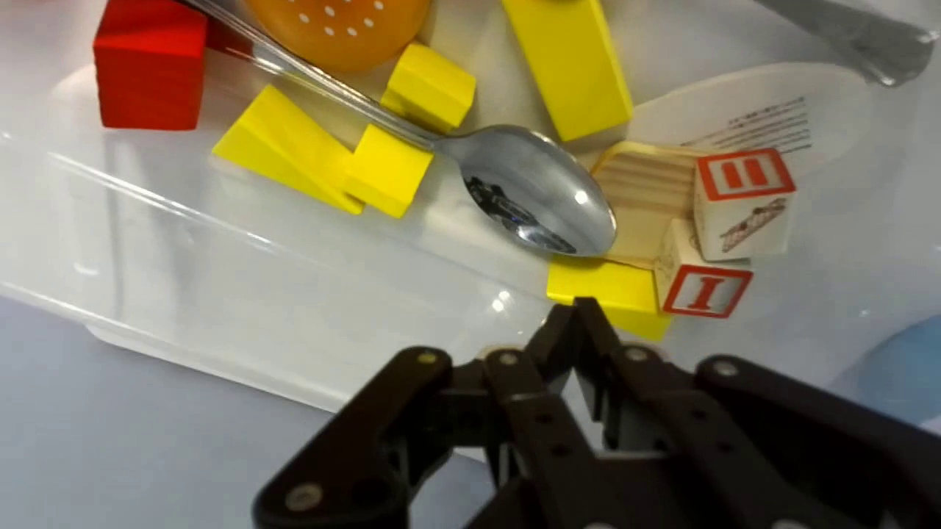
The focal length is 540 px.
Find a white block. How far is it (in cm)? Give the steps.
Pixel: (746, 192)
Endpoints: (739, 153), (751, 256)
Span in pixels = sqrt((751 - 739)^2 + (256 - 153)^2) = 104 px
Physical span: about 4.2 cm
Depth = focal length * physical span / span in pixels = 540 * 4.2 / 104 = 21.8 cm
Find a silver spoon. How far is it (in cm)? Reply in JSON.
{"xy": [534, 189], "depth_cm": 23.1}
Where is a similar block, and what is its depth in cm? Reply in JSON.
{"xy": [148, 45], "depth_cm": 20.0}
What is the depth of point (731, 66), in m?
0.206
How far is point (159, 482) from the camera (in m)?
0.402
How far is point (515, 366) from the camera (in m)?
0.122
